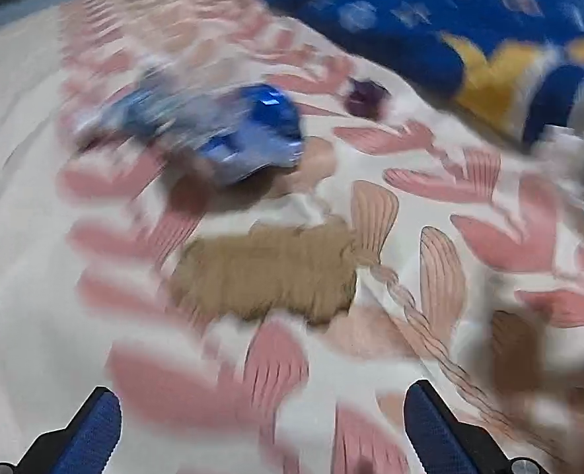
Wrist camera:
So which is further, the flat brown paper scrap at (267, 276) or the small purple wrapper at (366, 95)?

The small purple wrapper is further away.

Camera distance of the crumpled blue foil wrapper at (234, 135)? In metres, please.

Estimated at 0.272 metres.

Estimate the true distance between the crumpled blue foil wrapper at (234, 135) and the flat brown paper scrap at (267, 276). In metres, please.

Around 0.103 metres.

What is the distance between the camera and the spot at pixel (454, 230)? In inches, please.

Its depth is about 10.2 inches.

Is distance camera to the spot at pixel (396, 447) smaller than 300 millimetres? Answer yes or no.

Yes

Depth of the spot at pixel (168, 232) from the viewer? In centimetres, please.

Its depth is about 26.6 centimetres.

